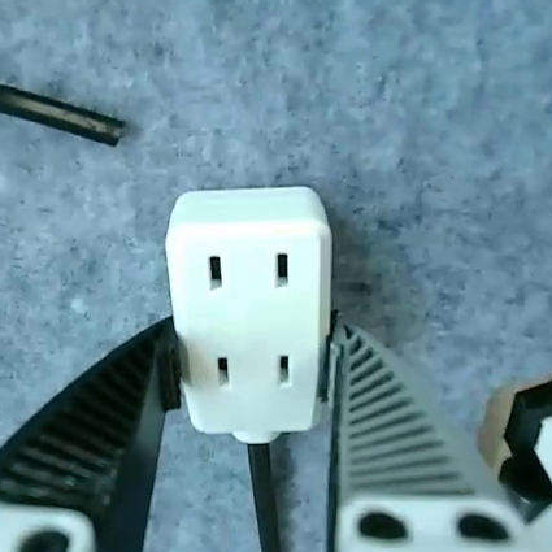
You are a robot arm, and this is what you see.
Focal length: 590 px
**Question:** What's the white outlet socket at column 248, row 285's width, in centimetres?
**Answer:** 2.9 cm

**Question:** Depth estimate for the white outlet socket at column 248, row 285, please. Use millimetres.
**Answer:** 106 mm

